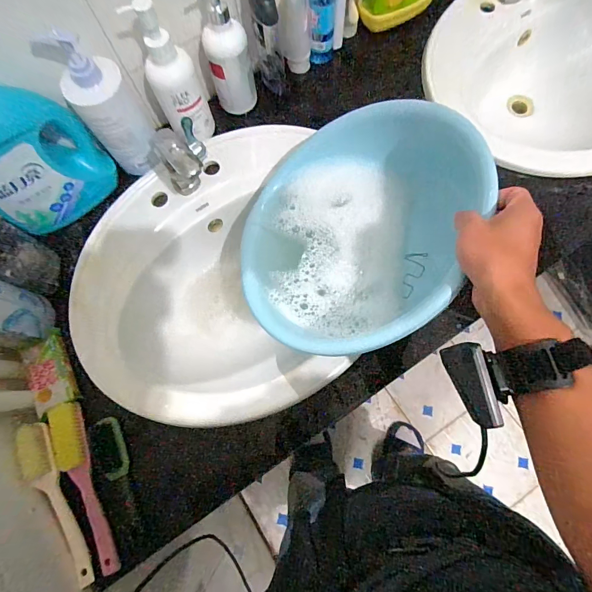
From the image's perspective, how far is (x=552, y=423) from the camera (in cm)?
26.9

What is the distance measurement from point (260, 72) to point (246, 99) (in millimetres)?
69

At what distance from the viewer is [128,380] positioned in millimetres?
538

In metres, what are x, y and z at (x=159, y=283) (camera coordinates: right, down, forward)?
(-0.226, -0.021, 0.604)

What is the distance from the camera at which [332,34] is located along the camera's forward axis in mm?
644

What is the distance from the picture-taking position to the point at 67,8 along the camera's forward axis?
45.3 cm

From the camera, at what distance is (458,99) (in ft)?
2.10

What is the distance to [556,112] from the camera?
0.77m

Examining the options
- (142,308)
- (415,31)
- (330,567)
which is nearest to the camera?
(330,567)

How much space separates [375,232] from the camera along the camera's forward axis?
52.9cm

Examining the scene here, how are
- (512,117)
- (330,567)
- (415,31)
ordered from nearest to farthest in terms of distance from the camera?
(330,567) → (415,31) → (512,117)

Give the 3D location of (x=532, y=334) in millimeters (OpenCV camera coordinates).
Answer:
(181, 29, 280)

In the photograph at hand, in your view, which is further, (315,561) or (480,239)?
(315,561)

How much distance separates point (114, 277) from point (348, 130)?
0.42 meters

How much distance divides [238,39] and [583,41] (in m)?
0.66

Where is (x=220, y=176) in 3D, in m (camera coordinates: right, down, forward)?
(-0.130, -0.205, 0.628)

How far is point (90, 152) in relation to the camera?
21.87 inches

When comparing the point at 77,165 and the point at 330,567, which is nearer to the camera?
the point at 330,567

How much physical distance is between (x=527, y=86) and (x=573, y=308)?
82.2 centimetres

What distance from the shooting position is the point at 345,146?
0.54m

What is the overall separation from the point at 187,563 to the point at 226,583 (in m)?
0.12

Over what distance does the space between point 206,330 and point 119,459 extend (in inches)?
9.14

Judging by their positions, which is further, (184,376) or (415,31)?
(415,31)
